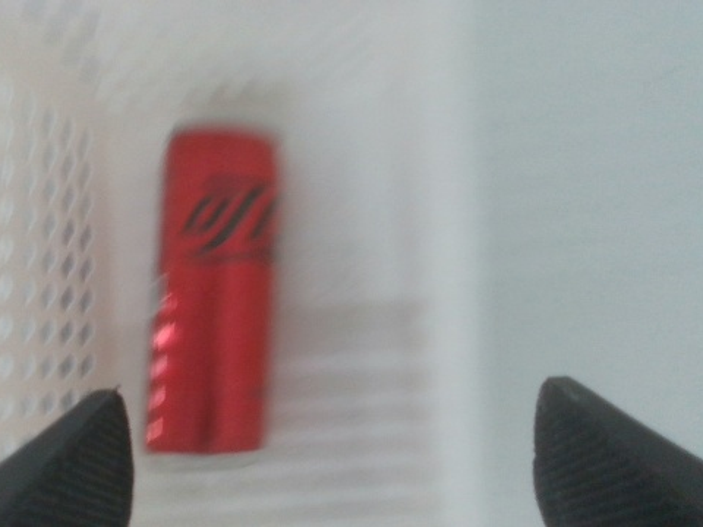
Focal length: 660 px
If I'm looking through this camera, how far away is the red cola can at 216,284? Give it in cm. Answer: Around 27.3 cm.
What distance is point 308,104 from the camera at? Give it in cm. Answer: Around 32.4 cm.
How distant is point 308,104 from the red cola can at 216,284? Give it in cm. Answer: Around 10.6 cm.
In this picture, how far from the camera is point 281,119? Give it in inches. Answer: Around 12.7 in.
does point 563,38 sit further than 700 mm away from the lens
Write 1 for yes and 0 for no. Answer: 0
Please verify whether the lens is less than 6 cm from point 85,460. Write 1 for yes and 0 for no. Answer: 0
